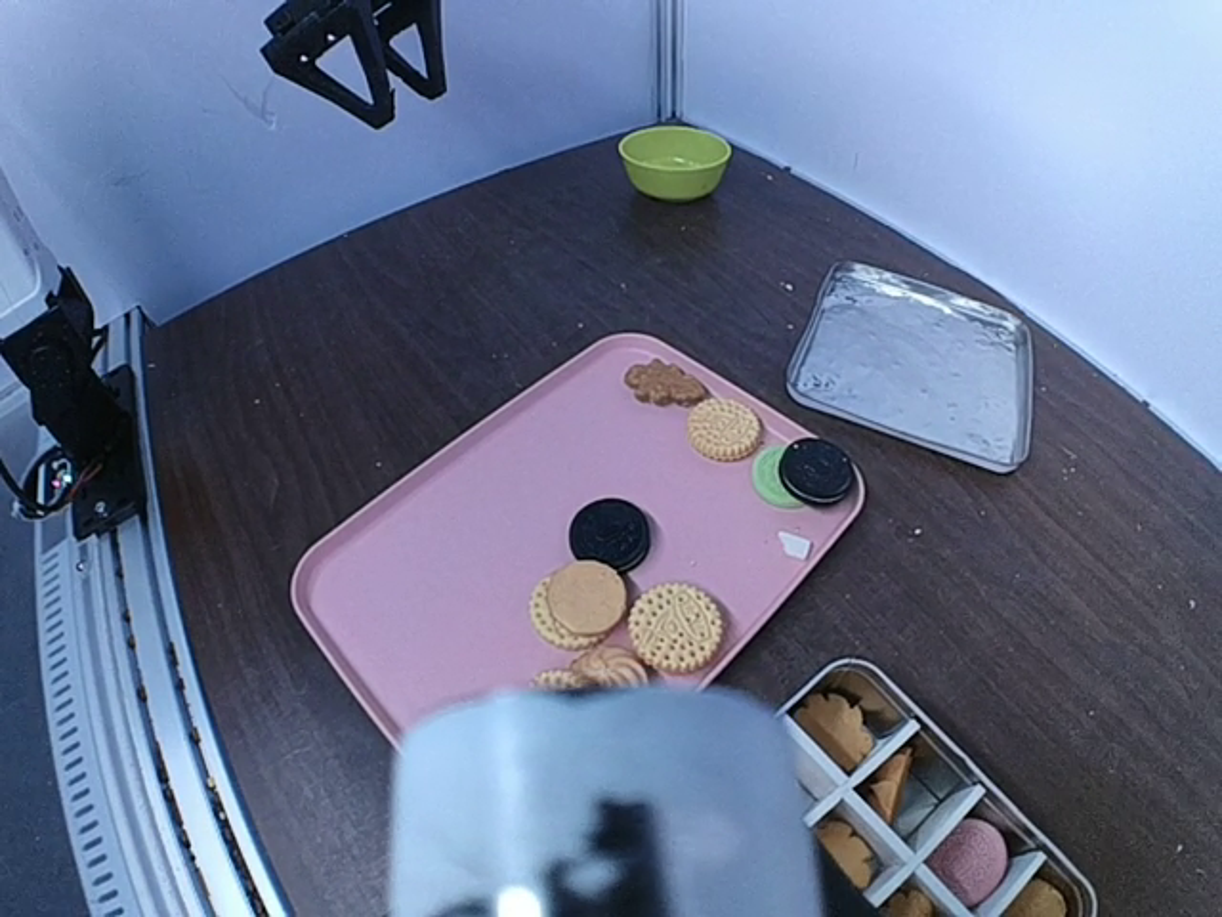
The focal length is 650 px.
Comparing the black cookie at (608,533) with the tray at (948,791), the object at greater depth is the black cookie.
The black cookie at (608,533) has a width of 46 millimeters.
